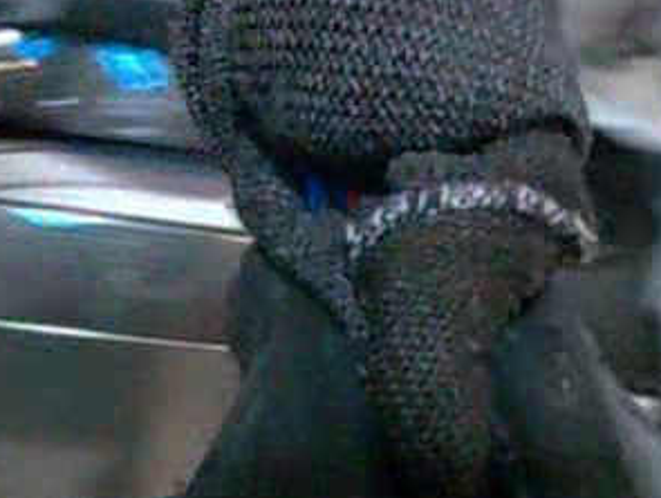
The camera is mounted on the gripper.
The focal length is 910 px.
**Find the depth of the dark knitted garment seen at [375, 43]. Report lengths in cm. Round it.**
approx. 7 centimeters

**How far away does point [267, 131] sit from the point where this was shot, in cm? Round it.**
approx. 8 centimeters

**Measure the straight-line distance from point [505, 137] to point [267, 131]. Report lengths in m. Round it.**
approx. 0.02 meters

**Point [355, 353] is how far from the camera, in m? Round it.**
approx. 0.07 meters

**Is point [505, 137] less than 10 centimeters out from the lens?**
yep

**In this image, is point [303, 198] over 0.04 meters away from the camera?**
yep

